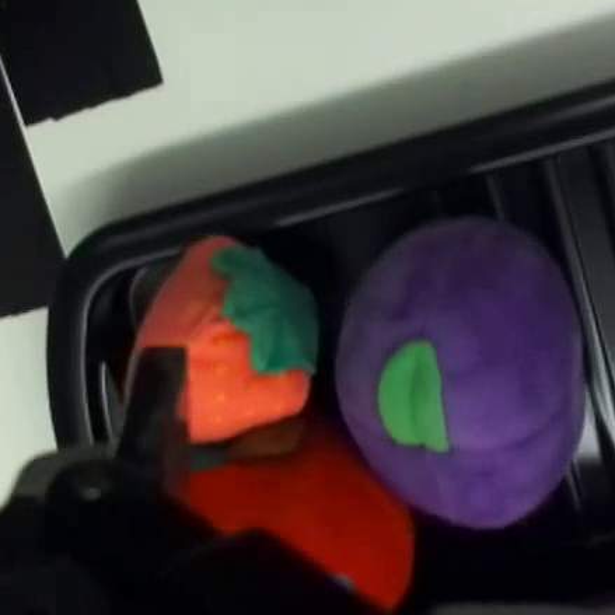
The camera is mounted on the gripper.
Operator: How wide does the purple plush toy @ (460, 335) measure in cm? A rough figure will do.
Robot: Width-wise, the purple plush toy @ (460, 335) comes in at 6 cm.
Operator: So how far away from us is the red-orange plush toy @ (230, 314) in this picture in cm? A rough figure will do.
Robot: The camera is separated from the red-orange plush toy @ (230, 314) by 27 cm.
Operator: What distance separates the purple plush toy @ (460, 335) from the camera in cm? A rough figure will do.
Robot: Measured from the camera, the purple plush toy @ (460, 335) is 25 cm away.
